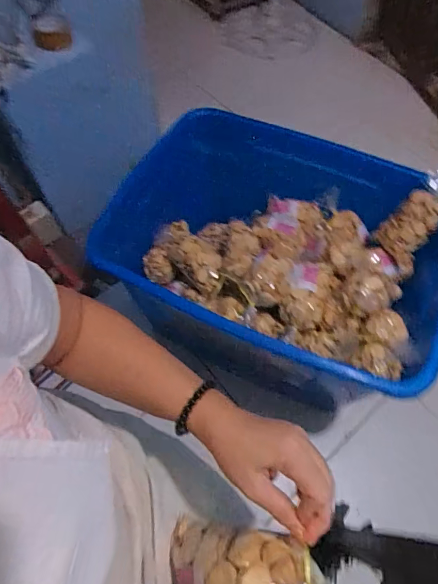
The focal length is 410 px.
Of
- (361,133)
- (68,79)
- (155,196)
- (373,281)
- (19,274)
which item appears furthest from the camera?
(361,133)

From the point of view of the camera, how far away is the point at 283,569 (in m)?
0.374

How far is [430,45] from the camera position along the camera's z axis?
1.354 metres

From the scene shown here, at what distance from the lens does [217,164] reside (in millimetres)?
1177

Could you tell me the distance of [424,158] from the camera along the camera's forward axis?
1639 mm

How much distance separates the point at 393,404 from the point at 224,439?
1.177 m

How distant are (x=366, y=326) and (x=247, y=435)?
0.593 metres

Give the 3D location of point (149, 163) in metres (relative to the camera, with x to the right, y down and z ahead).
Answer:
(-0.214, -0.396, 1.237)

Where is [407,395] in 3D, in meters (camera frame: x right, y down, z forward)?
(0.335, 0.181, 0.742)

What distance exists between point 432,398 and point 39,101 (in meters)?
1.414

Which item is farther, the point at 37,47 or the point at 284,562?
the point at 37,47

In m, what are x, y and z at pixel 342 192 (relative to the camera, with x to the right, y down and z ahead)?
(0.339, -0.272, 1.092)

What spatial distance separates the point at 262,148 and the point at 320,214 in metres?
0.245

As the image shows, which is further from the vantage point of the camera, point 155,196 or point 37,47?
point 155,196

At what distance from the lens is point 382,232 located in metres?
1.043

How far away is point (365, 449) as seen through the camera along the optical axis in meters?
1.386

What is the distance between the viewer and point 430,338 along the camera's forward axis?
0.808m

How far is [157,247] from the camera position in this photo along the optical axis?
1097 mm

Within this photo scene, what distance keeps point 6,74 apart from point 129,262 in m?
0.520

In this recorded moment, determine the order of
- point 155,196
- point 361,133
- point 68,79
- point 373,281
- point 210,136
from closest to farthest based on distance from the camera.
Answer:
1. point 373,281
2. point 68,79
3. point 210,136
4. point 155,196
5. point 361,133

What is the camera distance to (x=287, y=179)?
1133 mm

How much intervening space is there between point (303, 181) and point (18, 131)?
0.748m

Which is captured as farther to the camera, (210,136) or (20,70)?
(210,136)
